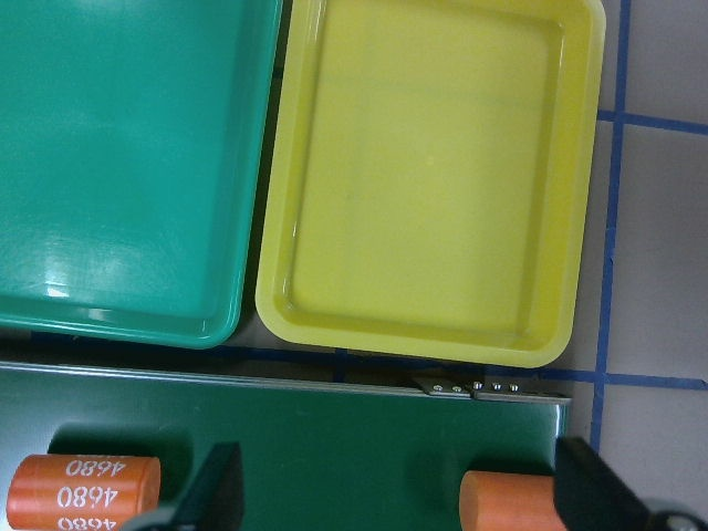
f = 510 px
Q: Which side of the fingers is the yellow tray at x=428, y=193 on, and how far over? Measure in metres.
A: Right: 0.050 m.
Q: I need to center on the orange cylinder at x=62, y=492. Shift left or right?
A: Left.
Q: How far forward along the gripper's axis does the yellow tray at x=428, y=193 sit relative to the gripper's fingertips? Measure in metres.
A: Approx. 0.298 m.
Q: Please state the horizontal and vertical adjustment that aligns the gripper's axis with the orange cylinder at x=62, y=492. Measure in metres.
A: Left: 0.202 m, down: 0.107 m.
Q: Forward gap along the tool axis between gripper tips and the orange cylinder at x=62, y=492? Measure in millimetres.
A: Approx. 158 mm.
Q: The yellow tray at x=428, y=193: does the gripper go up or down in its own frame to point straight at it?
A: Up.
